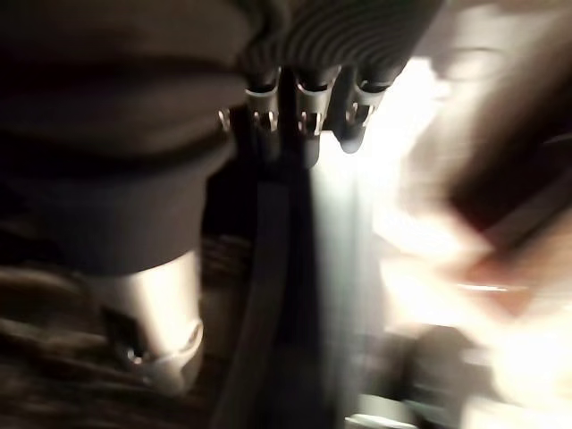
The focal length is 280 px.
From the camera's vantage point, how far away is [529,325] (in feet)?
0.63

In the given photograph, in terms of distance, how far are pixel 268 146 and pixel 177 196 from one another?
0.261ft

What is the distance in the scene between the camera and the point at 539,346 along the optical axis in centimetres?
18.7

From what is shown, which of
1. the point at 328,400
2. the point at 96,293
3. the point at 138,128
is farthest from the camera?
the point at 328,400

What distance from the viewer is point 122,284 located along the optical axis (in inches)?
2.99

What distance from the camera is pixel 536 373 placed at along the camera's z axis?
0.609 feet

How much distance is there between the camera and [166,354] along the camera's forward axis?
0.09 m

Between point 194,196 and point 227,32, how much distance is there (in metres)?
0.04

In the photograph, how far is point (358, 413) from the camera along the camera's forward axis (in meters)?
0.17

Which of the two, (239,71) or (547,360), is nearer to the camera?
(239,71)

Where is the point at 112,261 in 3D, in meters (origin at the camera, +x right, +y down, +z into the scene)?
(-0.040, 0.008, 0.071)

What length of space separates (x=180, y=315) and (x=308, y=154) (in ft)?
0.31

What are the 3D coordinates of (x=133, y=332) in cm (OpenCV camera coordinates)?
(-4.2, 3.2, 8.5)

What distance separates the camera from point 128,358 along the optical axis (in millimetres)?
91

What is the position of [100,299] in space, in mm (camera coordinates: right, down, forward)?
(-48, 20, 79)

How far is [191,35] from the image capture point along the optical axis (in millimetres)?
45

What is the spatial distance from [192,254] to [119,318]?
28 mm

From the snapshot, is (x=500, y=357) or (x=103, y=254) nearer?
(x=103, y=254)

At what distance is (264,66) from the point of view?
0.07 meters

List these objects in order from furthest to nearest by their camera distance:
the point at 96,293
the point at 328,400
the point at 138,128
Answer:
the point at 328,400
the point at 96,293
the point at 138,128

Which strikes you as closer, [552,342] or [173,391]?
[173,391]

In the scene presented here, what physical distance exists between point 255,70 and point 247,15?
0.056 ft

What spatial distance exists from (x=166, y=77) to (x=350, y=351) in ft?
0.53
